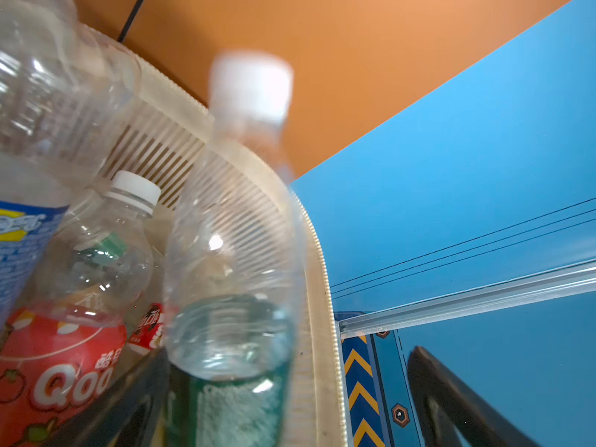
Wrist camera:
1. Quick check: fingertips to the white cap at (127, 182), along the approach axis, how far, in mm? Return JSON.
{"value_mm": 97}
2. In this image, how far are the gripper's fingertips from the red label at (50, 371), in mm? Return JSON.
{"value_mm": 126}
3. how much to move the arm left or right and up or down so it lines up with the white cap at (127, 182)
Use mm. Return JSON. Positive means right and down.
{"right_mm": -103, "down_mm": -34}
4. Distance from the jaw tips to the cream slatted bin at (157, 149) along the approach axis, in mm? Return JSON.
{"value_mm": 125}
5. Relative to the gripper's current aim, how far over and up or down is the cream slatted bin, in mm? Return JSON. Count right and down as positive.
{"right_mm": -94, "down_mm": -48}
